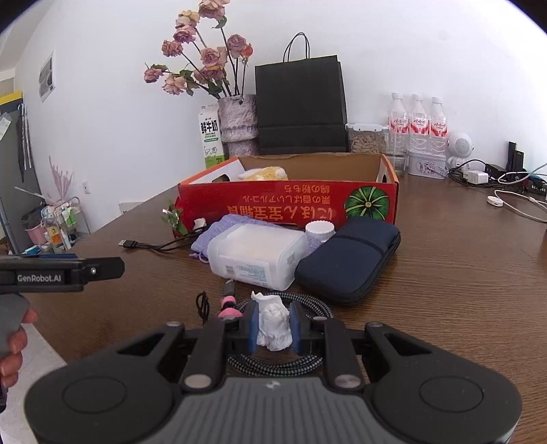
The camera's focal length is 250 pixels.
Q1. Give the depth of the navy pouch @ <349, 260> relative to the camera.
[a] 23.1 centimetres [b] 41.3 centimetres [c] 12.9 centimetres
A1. [a]

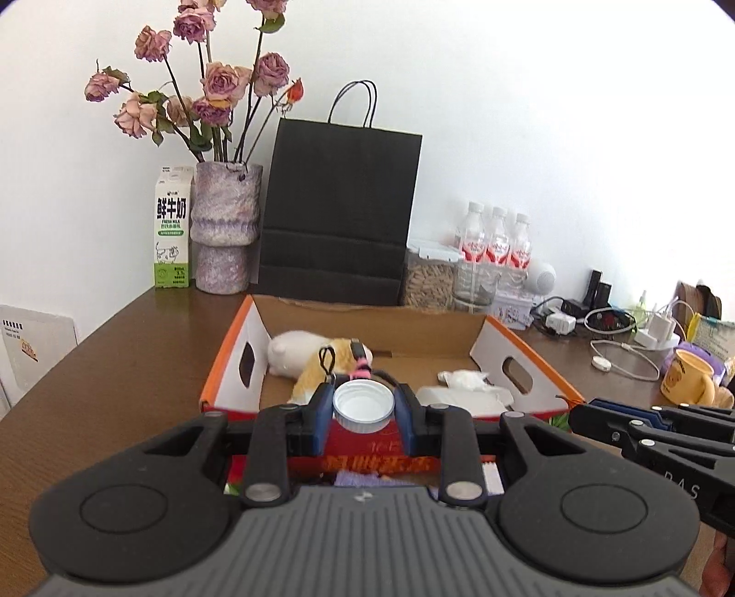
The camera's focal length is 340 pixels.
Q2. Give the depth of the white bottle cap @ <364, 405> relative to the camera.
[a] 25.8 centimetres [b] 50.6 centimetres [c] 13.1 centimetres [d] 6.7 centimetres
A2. [c]

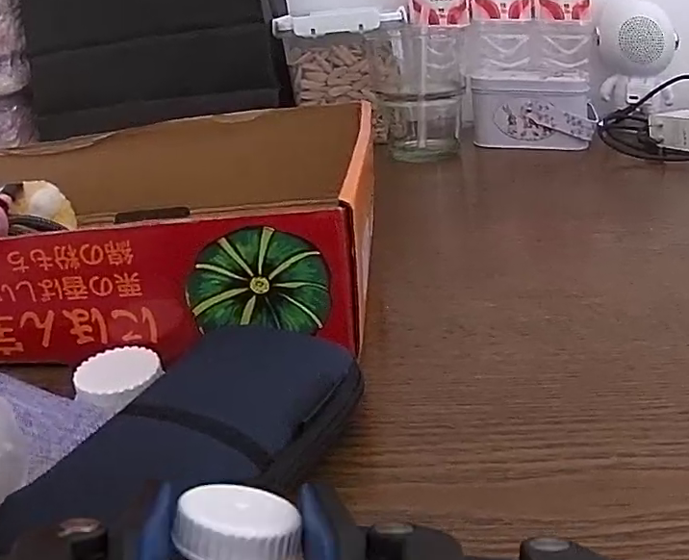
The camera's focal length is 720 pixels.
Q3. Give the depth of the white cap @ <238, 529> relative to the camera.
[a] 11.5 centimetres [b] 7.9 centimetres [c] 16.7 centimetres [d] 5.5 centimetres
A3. [a]

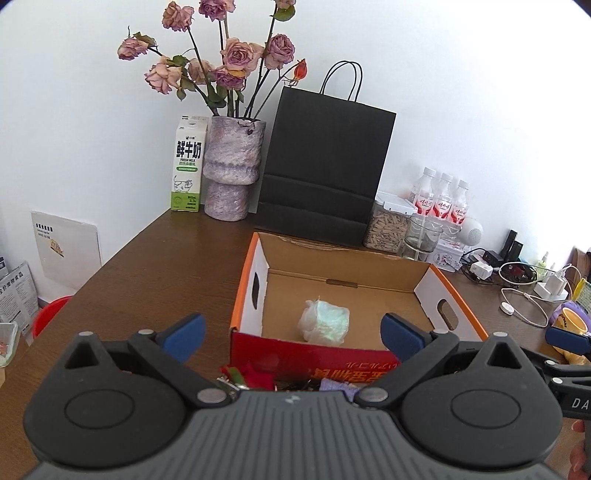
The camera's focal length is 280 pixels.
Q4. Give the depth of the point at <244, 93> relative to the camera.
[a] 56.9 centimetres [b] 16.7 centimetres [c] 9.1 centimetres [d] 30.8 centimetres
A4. [a]

